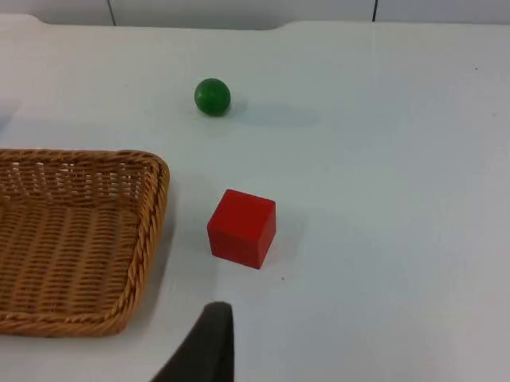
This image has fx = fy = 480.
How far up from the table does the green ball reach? I'd say 4.0 cm.
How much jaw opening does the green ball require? Something like 4.2 cm.
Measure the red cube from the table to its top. It stands 4.9 cm high.
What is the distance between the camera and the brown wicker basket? Estimated at 47.5 cm.
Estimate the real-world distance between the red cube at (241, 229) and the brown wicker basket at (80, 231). Estimated: 16.5 cm.
